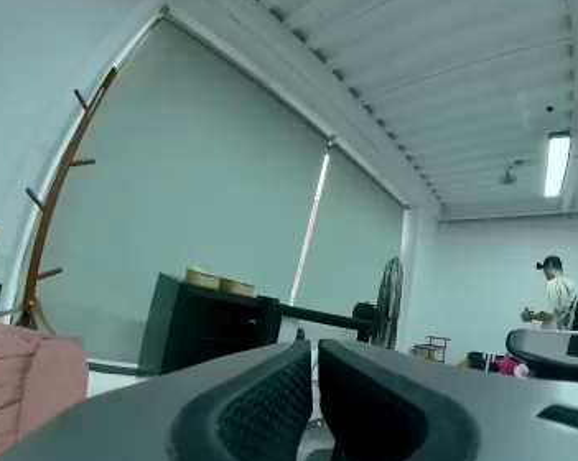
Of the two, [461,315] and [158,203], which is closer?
[158,203]

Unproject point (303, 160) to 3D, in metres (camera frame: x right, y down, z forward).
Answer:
(0.118, -0.585, 2.012)

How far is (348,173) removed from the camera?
2383 mm

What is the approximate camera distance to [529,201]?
8.527 feet

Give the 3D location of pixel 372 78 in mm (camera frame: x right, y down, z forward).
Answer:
(689, -1289, 1799)

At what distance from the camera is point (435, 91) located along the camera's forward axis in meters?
1.704

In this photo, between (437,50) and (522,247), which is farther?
(522,247)

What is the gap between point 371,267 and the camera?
263.3 centimetres

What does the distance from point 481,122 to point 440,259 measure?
7.648 ft

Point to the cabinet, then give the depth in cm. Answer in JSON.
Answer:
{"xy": [198, 321], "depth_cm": 81.1}

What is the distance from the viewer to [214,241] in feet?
5.034

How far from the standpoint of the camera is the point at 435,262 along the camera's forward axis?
3.462 meters

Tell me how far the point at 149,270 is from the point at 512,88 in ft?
9.468

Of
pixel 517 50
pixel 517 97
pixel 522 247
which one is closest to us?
pixel 517 50

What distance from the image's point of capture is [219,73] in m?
1.505

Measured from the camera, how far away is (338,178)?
7.487 feet

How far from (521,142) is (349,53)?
1962mm

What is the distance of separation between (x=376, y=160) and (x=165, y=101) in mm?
2011
